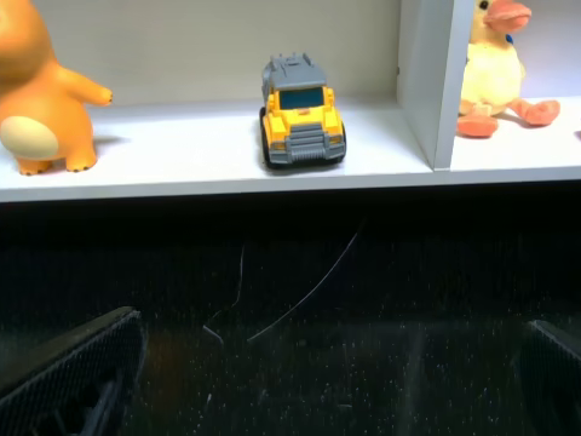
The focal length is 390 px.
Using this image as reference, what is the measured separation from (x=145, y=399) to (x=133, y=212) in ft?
0.835

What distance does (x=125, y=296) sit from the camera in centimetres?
34.5

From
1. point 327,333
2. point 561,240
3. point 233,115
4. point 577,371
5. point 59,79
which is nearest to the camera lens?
point 577,371

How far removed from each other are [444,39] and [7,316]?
15.86 inches

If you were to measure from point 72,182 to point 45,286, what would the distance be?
4.32 inches

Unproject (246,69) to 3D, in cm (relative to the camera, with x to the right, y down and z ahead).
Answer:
(-4.9, -16.7, 44.4)

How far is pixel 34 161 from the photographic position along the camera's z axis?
1.108ft

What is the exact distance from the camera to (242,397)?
252 millimetres

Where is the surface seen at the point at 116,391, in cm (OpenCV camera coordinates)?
(-4.0, 4.0, 9.1)

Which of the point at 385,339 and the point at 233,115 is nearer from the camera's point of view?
the point at 385,339

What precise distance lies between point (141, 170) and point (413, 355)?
25.7 cm

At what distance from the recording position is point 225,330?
302 mm

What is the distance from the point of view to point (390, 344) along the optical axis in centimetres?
27.6

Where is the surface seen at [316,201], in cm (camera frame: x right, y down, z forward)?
(3.1, -1.9, 45.1)

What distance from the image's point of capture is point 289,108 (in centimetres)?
28.9

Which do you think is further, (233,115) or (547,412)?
(233,115)

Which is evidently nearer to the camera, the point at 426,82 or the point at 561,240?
the point at 426,82

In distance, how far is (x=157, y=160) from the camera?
34.5 centimetres

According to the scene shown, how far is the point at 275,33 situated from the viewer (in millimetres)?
421

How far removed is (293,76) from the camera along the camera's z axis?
287 mm

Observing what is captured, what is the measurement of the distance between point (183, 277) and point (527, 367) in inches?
12.18

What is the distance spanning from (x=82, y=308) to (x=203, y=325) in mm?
111

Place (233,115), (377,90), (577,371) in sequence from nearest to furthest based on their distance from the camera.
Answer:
(577,371)
(233,115)
(377,90)
